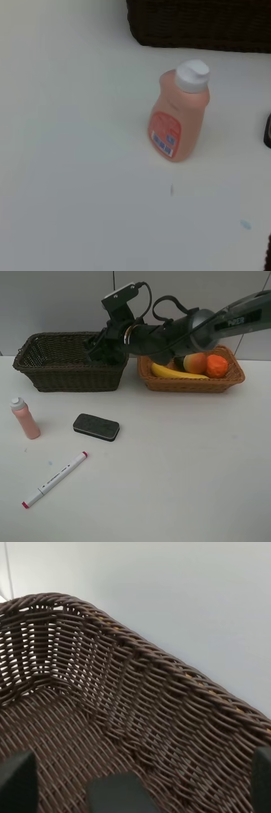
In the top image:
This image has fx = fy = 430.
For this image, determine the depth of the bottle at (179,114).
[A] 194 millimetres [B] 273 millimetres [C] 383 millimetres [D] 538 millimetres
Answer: [C]
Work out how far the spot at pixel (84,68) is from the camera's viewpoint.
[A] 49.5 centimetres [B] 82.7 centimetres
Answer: [A]
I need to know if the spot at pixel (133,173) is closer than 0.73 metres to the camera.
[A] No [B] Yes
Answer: [B]
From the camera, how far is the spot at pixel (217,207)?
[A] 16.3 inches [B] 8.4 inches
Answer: [A]
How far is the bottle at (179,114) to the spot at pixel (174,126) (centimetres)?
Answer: 1.9 centimetres
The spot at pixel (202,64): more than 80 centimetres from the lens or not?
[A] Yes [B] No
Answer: [B]
